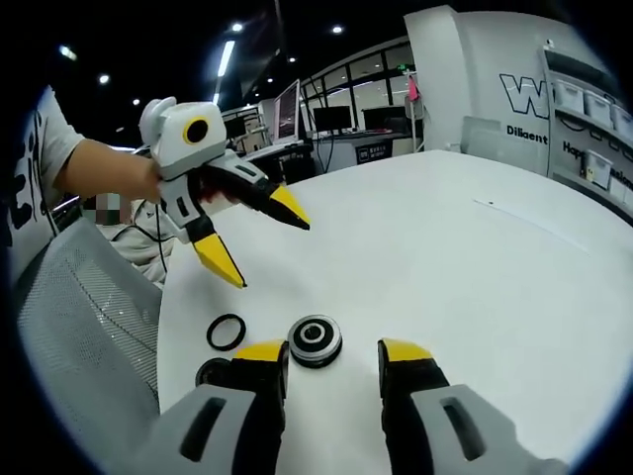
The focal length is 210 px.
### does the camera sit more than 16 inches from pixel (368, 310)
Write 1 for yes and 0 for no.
0

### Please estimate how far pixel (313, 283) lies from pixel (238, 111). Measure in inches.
Around 207.1 inches.

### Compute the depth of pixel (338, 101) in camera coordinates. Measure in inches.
I'd estimate 148.6 inches.

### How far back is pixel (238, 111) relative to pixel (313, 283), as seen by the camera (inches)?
Depth difference is 145.5 inches.

